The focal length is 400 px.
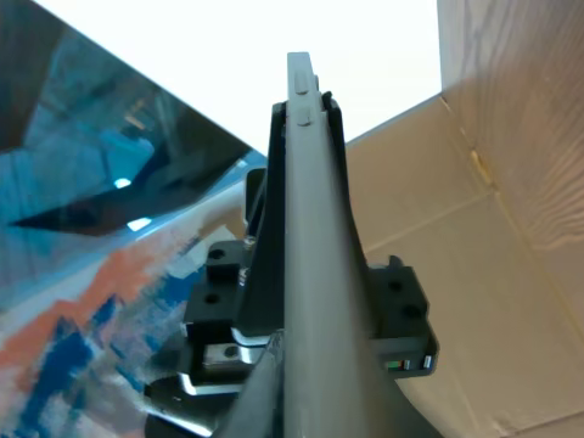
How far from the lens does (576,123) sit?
315 millimetres

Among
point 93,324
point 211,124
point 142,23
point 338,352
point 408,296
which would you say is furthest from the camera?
point 93,324

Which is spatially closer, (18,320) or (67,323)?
(67,323)

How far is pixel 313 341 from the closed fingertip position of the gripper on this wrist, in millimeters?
27

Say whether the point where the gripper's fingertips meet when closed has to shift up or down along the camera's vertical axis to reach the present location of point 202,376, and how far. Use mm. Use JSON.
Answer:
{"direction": "down", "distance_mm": 24}

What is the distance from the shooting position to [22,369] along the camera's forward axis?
1084mm

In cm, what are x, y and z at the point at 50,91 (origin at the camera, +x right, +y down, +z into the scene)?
(-32.0, -16.9, 53.1)

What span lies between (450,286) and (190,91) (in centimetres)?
55.4

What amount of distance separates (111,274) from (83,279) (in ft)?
0.314

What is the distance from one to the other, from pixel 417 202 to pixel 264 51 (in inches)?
15.96

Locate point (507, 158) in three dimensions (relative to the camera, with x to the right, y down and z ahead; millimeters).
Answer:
(304, -85, 541)

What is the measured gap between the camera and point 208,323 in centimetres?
15.4

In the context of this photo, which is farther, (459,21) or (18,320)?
(18,320)

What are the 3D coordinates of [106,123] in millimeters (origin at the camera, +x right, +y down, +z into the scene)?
(-285, -147, 616)

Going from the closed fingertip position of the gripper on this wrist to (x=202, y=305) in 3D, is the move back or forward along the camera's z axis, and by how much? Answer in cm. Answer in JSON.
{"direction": "forward", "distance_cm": 6.9}

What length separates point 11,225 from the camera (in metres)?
0.806

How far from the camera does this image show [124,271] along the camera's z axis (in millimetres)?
987

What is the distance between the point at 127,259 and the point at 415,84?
0.771 meters

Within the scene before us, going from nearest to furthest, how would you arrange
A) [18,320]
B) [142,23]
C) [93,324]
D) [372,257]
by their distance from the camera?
[142,23]
[372,257]
[93,324]
[18,320]

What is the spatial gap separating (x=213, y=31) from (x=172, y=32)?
0.048 metres

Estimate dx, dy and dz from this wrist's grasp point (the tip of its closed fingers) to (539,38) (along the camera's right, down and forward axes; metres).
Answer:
(0.195, -0.179, 0.210)

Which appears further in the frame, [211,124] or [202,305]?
[211,124]

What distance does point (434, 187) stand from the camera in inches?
29.08

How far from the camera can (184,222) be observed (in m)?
0.932

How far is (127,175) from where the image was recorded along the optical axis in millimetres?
760

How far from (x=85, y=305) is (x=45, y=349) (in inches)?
7.01

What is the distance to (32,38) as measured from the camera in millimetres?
455
